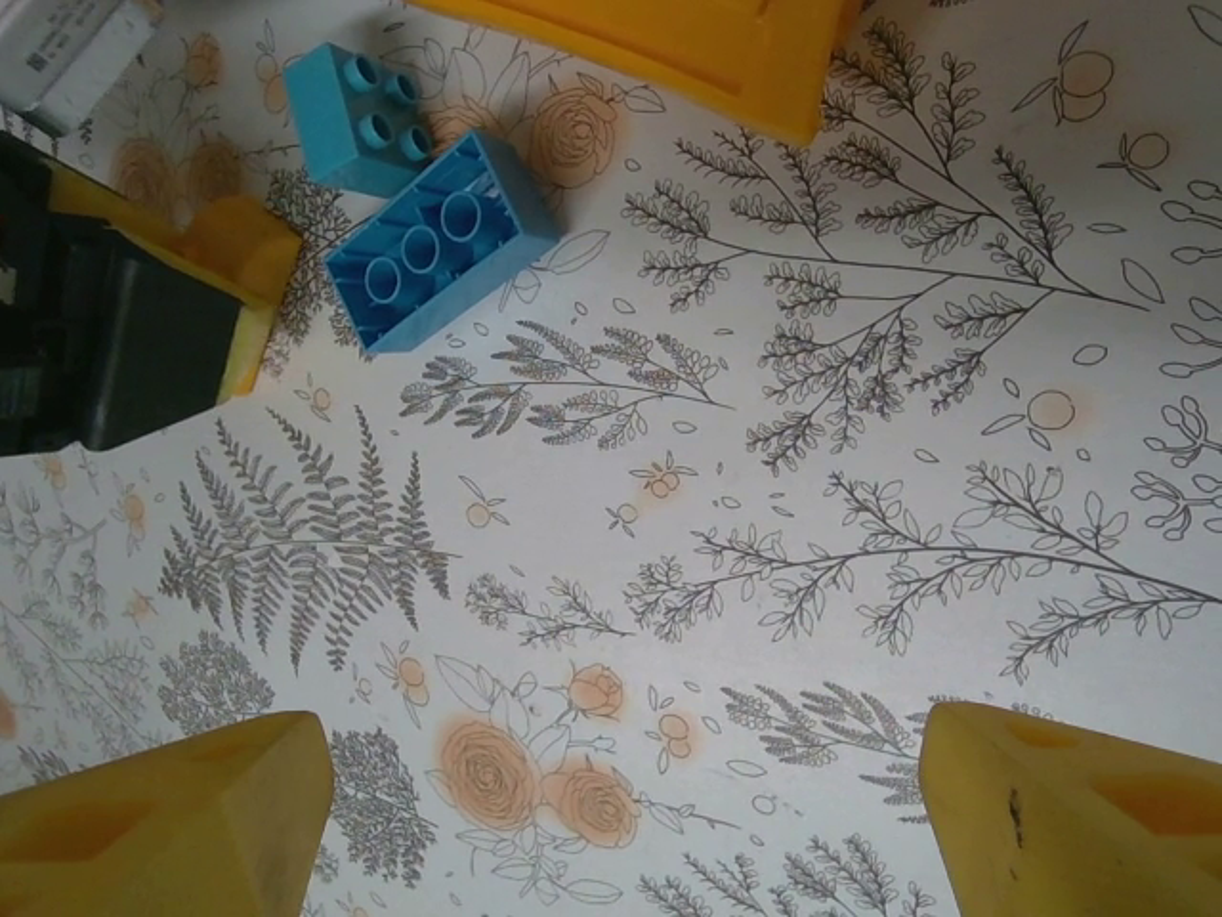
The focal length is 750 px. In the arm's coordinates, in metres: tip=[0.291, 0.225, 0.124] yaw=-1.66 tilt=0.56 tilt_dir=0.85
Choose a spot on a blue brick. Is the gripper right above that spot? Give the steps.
Blue brick: pixel (468, 224)
Spot straight below the gripper: (817, 548)
Gap right in the picture ≈ -0.090 m
Gap up in the picture ≈ 0.086 m
Picture right, in the arm's axes = (cos(yaw), sin(yaw)) = (cos(-1.66), sin(-1.66)) = (-0.089, -0.996)
Picture up, in the arm's axes = (-sin(yaw), cos(yaw)) = (0.996, -0.089)
Move = gap right * picture right + gap up * picture up = -0.090 * (-0.089, -0.996) + 0.086 * (0.996, -0.089) = (0.094, 0.082) m
Target = tip + move = (0.291, 0.225) + (0.094, 0.082) = (0.385, 0.307) m
Distance to move = sqrt(0.094^2 + 0.082^2) = 0.125 m
Lined up (within 0.02 m)? 0.125 >= 0.02, so no
